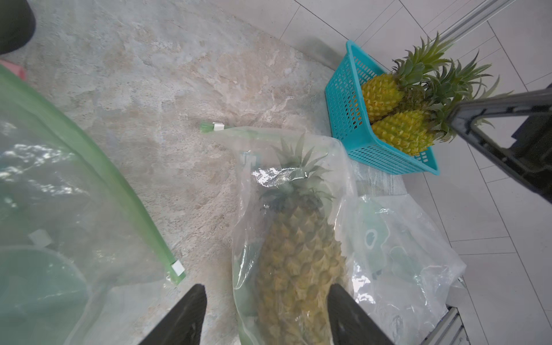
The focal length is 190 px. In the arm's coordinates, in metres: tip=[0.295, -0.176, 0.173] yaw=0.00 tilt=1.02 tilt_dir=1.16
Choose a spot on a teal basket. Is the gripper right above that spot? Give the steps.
Teal basket: pixel (346, 126)
Where the gripper would land: (190, 281)
Offset right in the picture ≈ 0.273 m
Offset up in the picture ≈ 0.284 m
Picture right, in the arm's axes = (cos(yaw), sin(yaw)) = (cos(0.00), sin(0.00)) = (1.000, 0.000)
Picture up, in the arm's axes = (-sin(yaw), cos(yaw)) = (0.000, 1.000)
Move = offset right * picture right + offset up * picture up = 0.273 * (1.000, 0.000) + 0.284 * (0.000, 1.000) = (0.273, 0.284) m
New position = tip + move = (0.295, -0.176) + (0.273, 0.284) = (0.568, 0.108) m
Length of the move = sqrt(0.273^2 + 0.284^2) = 0.394 m
Lined up (within 0.02 m)? 0.394 >= 0.02, so no
